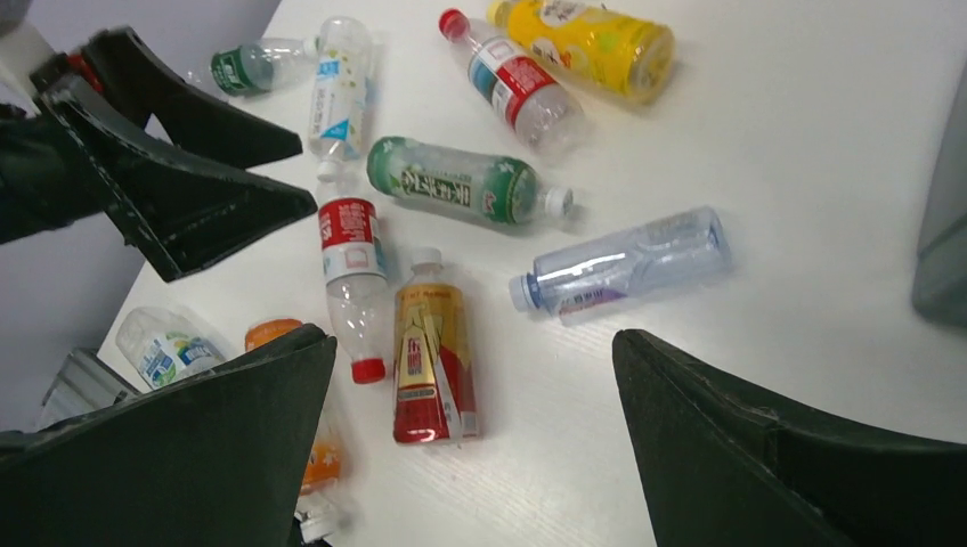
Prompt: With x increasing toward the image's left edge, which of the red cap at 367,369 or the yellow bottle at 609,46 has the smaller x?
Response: the yellow bottle

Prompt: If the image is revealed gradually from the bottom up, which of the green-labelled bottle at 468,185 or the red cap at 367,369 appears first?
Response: the red cap

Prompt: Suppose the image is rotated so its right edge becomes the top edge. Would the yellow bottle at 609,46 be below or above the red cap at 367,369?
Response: above

